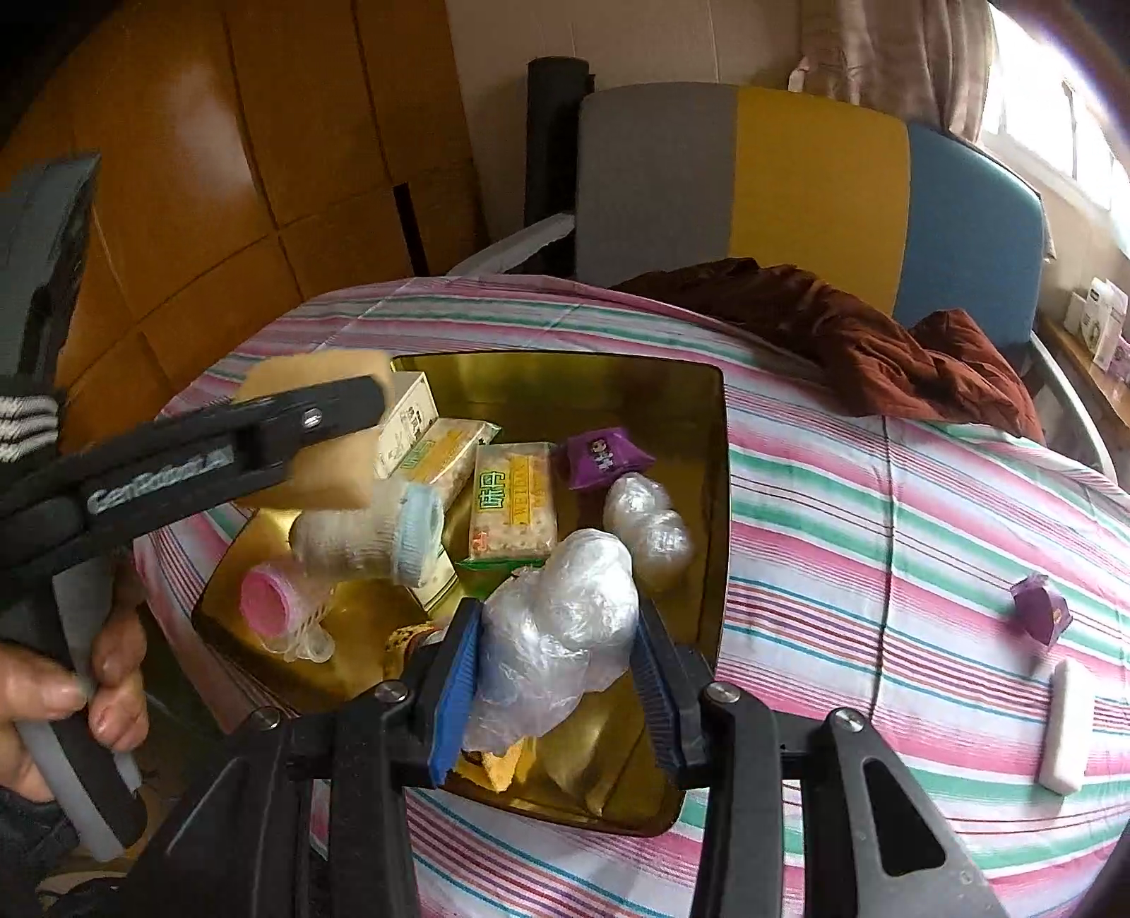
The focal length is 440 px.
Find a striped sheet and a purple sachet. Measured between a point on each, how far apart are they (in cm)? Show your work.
Striped sheet: at (883, 537), depth ~ 22.9 cm
Purple sachet: at (601, 460), depth ~ 26.0 cm
Offset in the image plane ~ 19.8 cm
Depth offset = 26.0 - 22.9 = 3.1 cm
Straight-line distance = sqrt(offset in the image plane**2 + depth offset**2) = sqrt(19.8**2 + 3.1**2) = 20.0 cm
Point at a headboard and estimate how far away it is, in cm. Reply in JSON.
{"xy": [820, 184], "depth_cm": 57.3}
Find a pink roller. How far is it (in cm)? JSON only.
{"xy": [272, 601], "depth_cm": 17.5}
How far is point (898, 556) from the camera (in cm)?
21.7
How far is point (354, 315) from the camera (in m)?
0.592
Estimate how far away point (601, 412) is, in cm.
33.4
